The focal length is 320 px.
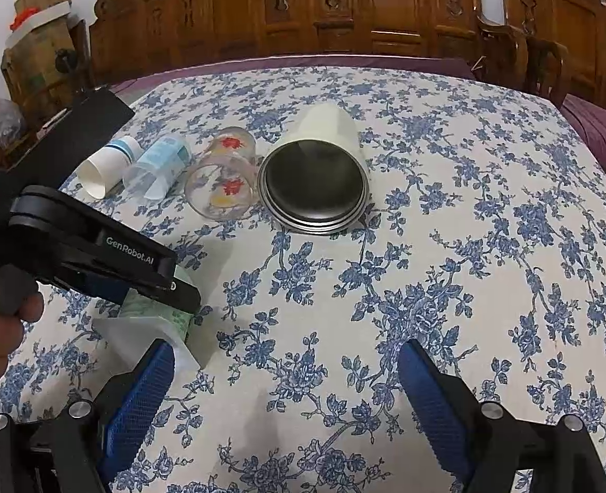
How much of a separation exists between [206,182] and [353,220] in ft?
0.635

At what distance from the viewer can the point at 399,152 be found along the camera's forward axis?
36.4cm

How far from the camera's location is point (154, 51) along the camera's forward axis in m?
1.348

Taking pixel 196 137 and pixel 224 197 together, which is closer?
pixel 224 197

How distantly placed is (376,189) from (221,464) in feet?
0.915

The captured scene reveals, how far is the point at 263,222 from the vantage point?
30.3cm

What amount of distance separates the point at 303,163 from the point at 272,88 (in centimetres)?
38.2

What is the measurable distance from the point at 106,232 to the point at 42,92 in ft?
6.632

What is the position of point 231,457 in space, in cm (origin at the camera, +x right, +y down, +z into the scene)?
(-4.3, 13.0, 16.2)

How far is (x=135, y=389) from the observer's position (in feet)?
0.262

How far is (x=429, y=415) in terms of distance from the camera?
87 millimetres

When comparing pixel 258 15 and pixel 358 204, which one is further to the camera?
pixel 258 15

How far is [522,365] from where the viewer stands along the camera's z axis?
178 millimetres

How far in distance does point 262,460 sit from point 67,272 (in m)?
0.178

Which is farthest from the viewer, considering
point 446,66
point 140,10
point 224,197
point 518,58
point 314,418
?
point 140,10

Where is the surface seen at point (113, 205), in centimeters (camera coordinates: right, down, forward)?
(-24.7, -5.7, 36.4)

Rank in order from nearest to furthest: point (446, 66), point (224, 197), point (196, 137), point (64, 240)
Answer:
1. point (64, 240)
2. point (224, 197)
3. point (196, 137)
4. point (446, 66)

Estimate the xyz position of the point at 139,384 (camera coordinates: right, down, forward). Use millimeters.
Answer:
(-50, 43, 83)

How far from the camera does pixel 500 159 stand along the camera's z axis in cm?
34.5

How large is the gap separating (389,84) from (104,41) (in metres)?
1.841

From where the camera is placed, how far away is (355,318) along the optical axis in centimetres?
22.4

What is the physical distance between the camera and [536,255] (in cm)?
23.9

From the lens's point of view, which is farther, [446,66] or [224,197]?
[446,66]
